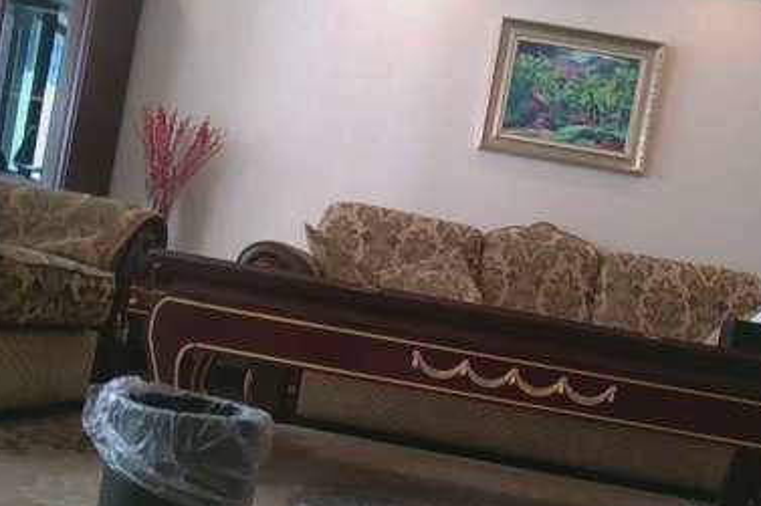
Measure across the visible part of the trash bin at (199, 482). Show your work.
Physical size ≈ 21.5 cm
Edge pixels: (101, 482), (255, 482)
Size in pixels = 255 - 101 = 154 px
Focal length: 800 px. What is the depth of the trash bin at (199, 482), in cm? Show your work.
Depth = focal length * physical size / size in pixels = 800 * 21.5 / 154 = 111.7 cm
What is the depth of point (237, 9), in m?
3.90
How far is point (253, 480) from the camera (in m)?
1.15
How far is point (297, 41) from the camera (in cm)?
388.8
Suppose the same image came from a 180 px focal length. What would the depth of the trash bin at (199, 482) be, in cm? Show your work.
Depth = focal length * physical size / size in pixels = 180 * 21.5 / 154 = 25.1 cm
